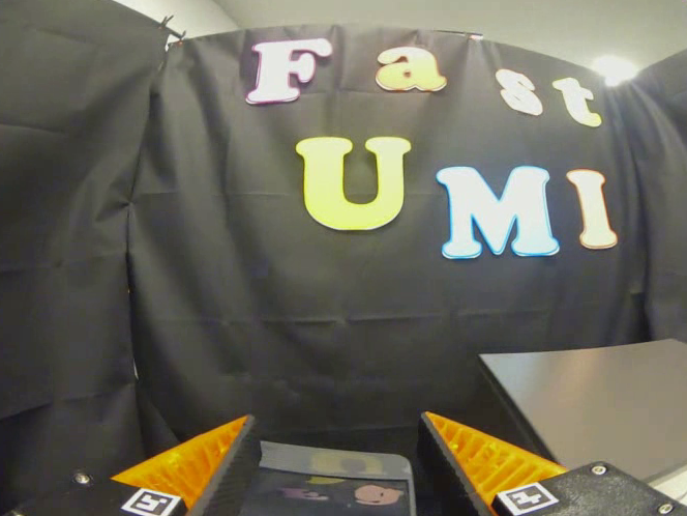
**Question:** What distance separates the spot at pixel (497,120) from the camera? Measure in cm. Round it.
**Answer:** 93 cm

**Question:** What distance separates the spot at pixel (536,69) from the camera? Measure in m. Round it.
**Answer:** 0.96 m

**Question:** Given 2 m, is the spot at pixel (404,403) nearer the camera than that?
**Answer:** yes

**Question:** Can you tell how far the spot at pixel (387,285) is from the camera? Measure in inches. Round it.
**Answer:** 36 in

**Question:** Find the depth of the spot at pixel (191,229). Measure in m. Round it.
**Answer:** 0.86 m

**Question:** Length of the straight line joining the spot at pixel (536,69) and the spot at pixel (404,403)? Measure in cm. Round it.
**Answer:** 146 cm

